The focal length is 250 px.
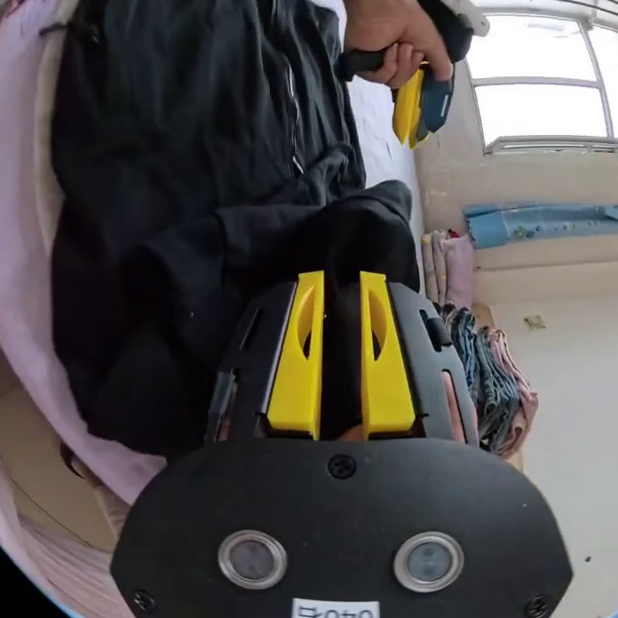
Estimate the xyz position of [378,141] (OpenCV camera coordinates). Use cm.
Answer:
(20.4, -51.3, 63.2)

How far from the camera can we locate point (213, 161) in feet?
0.519

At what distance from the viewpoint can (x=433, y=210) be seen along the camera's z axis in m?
1.685

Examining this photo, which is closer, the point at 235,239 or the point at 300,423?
the point at 300,423

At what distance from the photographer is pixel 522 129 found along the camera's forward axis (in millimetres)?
1105

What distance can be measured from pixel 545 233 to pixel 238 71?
2102 mm

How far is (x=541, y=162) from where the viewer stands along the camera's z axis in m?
1.070

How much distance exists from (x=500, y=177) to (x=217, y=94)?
2.045 metres

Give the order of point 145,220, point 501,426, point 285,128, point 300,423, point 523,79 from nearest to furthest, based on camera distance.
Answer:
1. point 300,423
2. point 145,220
3. point 285,128
4. point 501,426
5. point 523,79

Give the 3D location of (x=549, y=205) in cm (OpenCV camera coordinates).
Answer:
(173.3, -69.3, 114.1)

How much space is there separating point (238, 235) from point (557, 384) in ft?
5.283

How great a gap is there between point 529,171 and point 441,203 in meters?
0.764

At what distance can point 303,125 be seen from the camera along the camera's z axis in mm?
241

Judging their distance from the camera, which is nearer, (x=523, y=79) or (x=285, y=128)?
(x=285, y=128)

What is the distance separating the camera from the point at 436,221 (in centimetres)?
171.2

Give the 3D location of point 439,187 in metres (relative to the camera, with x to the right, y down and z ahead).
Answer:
(0.994, -0.921, 1.587)

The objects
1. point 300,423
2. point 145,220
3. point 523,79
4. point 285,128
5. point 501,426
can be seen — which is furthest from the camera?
point 523,79

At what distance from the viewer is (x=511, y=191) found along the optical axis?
4.285 ft

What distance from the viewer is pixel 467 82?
108.6 centimetres

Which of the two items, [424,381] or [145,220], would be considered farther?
[145,220]

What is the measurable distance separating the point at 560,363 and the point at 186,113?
5.973 ft

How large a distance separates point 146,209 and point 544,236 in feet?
7.146

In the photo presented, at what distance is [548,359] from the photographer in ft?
3.400
